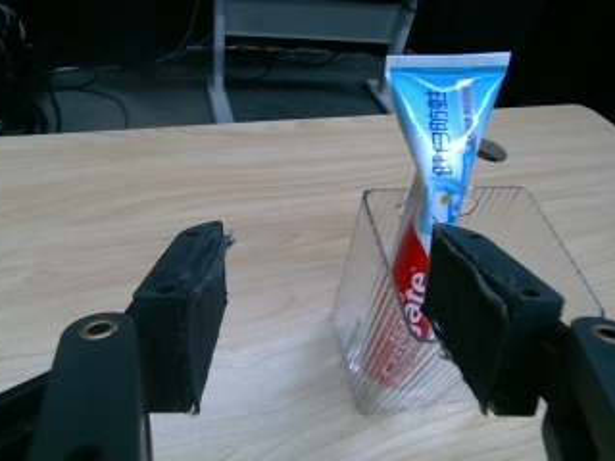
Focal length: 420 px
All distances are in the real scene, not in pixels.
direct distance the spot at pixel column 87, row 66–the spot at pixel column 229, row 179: 1.7 metres.
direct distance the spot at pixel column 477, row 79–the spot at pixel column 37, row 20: 1.8 metres.
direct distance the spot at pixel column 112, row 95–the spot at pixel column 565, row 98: 1.6 metres.
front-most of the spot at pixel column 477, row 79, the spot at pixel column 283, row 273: The spot at pixel column 477, row 79.
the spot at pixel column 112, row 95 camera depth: 1.6 metres.
